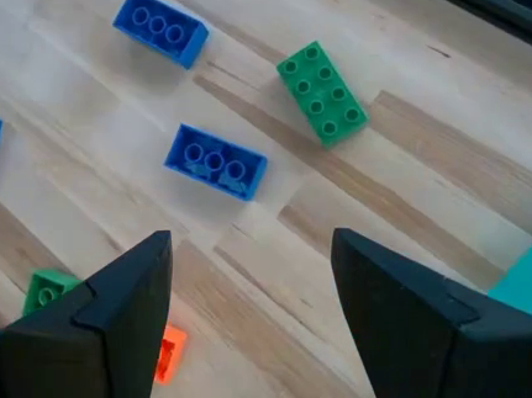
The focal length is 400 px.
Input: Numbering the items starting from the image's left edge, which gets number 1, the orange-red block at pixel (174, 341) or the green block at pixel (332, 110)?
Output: the orange-red block
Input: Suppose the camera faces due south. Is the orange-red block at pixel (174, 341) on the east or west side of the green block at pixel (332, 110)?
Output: east
